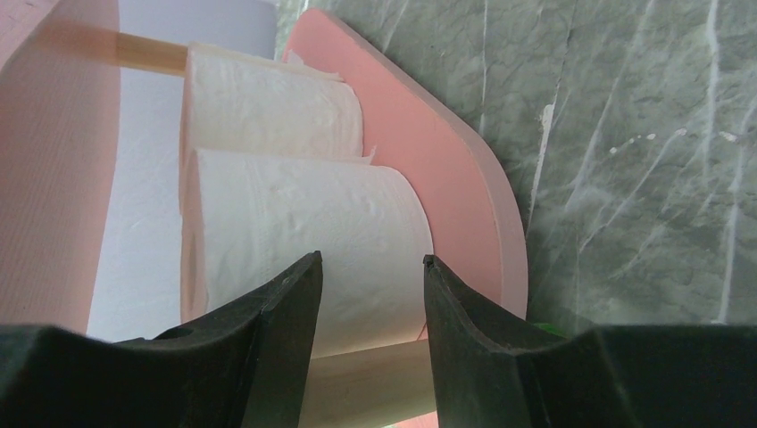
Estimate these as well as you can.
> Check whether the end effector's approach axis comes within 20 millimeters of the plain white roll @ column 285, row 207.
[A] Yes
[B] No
B
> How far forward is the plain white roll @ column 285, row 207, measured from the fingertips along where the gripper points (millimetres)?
24 millimeters
